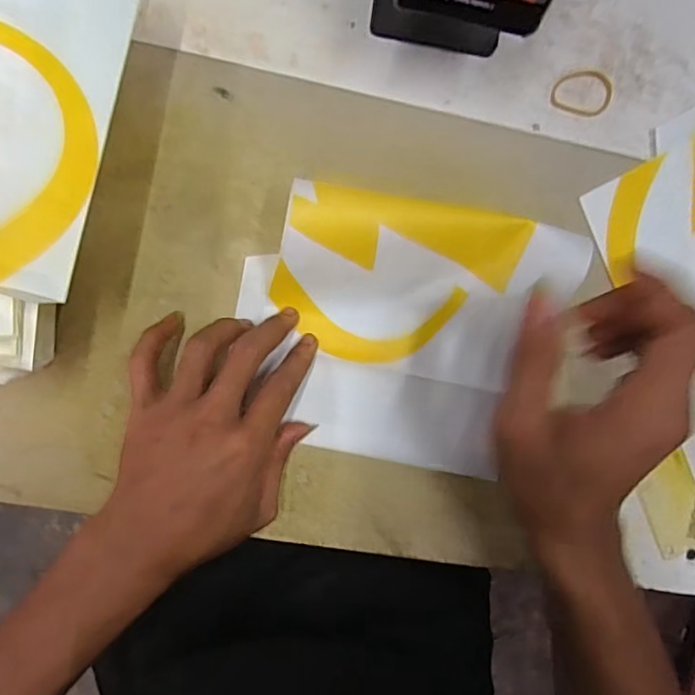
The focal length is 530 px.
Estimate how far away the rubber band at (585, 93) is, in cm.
33.2
